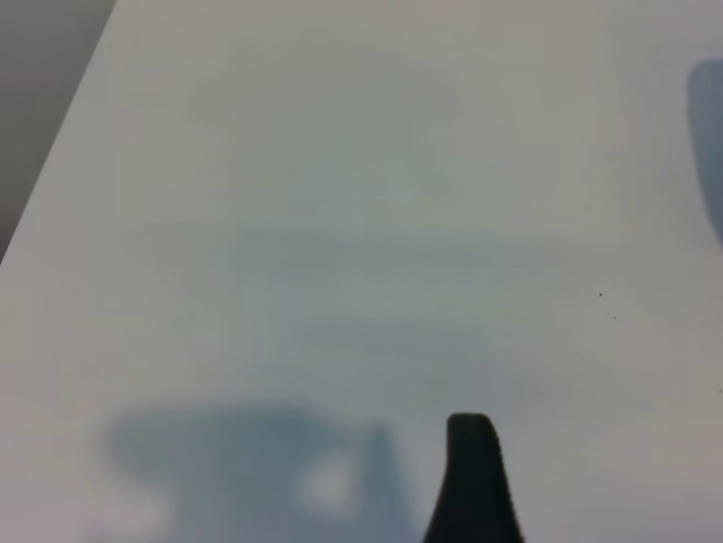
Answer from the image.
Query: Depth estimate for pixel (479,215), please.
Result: Depth: 31.4 cm.
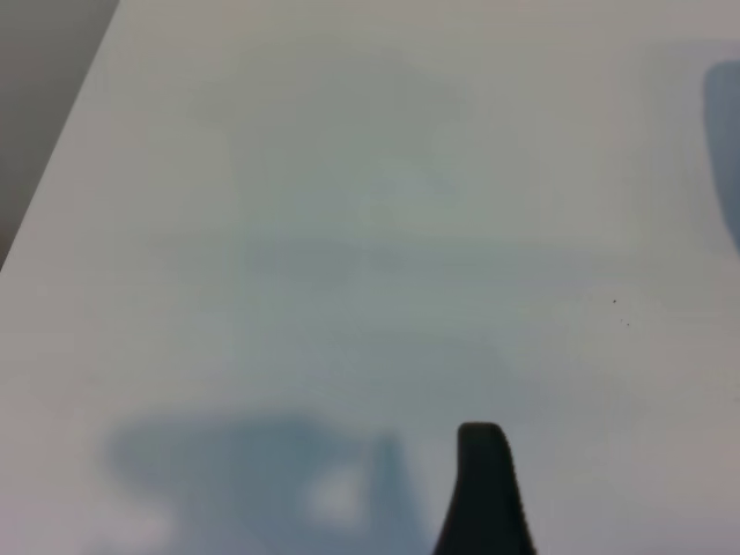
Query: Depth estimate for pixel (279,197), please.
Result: Depth: 32.0 cm.
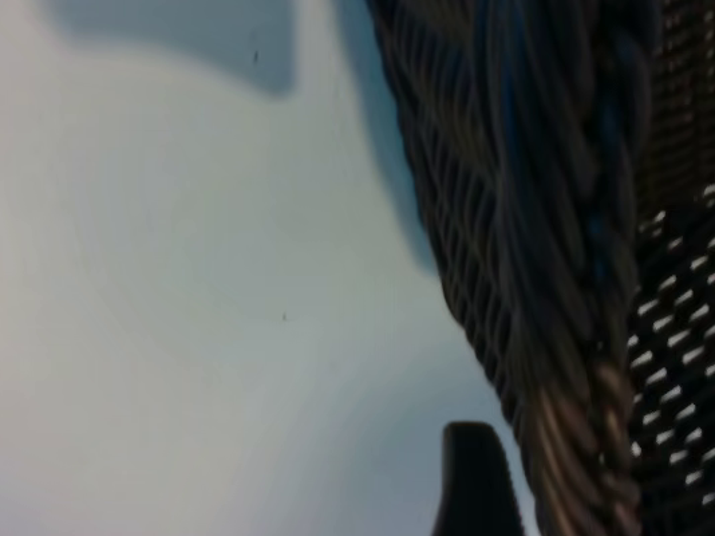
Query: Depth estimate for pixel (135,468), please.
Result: Depth: 24.9 cm.
